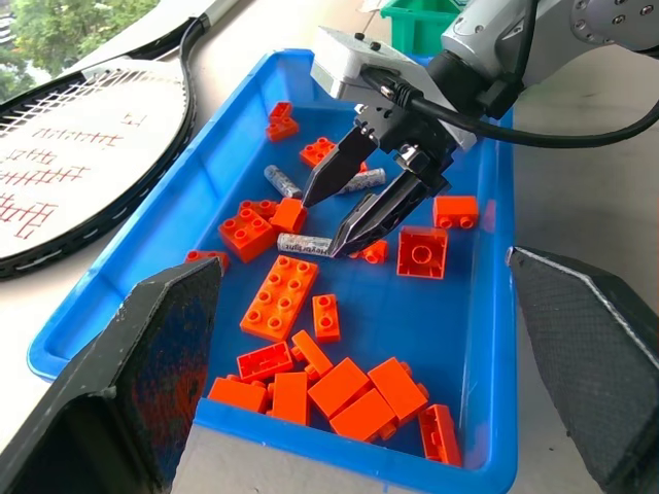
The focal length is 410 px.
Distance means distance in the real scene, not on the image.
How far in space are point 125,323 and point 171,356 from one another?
0.39 inches

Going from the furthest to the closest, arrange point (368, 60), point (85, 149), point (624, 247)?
point (85, 149)
point (624, 247)
point (368, 60)

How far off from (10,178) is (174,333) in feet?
1.490

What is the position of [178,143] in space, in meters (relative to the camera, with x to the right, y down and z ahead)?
(-0.147, -0.101, 0.384)

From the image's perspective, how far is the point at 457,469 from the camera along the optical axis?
0.153 metres

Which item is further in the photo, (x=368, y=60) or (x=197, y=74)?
(x=197, y=74)

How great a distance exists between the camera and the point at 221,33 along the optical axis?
596 mm

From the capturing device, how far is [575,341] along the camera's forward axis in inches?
2.91

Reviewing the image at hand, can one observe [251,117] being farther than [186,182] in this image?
Yes

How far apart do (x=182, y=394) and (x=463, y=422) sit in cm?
17.5

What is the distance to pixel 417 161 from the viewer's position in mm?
229

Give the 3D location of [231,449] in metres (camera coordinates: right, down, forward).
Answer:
(-0.056, 0.109, 0.220)

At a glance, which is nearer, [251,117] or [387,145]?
[387,145]

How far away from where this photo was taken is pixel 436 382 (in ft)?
0.744

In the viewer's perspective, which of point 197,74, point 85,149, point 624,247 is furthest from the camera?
point 197,74

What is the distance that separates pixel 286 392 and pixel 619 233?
0.256m

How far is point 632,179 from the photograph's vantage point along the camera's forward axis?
32.2cm

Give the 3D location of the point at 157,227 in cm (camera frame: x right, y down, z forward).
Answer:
(-11.6, -1.4, 26.6)

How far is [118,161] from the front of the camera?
39.7 centimetres

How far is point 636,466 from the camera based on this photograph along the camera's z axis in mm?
60

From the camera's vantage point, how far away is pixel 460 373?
0.229 metres

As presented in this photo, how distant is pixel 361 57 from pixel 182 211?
16.9cm

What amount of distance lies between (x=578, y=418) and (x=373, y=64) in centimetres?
17.3
